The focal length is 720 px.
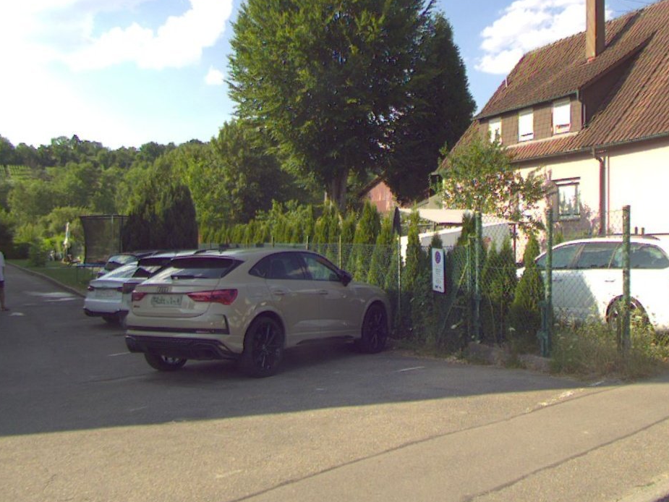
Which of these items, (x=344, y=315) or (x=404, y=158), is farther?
(x=404, y=158)

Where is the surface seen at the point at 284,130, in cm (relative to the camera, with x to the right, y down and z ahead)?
(-269, -611, 3774)

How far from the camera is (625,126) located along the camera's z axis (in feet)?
70.3

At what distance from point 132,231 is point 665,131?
49.7ft

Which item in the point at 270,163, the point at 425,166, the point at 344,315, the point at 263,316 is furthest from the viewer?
the point at 270,163

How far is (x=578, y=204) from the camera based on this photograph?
23.7 meters

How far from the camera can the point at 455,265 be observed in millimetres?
10590

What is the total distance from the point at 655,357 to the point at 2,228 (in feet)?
202

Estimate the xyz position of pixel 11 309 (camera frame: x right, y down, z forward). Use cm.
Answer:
(-833, 144, 1813)

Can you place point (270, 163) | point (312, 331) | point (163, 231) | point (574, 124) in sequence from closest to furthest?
point (312, 331) → point (163, 231) → point (574, 124) → point (270, 163)

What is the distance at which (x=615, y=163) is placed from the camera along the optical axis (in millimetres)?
21870

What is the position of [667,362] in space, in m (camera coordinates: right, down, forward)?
(3.46, 1.11, 7.69)

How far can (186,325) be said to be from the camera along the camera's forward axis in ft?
26.7

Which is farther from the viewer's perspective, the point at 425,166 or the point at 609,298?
the point at 425,166

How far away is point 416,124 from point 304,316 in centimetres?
3544

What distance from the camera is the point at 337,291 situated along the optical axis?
9959mm

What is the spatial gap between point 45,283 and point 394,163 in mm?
22869

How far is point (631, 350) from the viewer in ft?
24.2

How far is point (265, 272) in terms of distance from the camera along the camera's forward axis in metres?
8.91

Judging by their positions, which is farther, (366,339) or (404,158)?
(404,158)

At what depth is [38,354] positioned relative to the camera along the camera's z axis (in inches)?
438

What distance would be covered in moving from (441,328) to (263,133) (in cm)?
3514

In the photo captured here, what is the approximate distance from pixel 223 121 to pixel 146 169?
29.8 ft
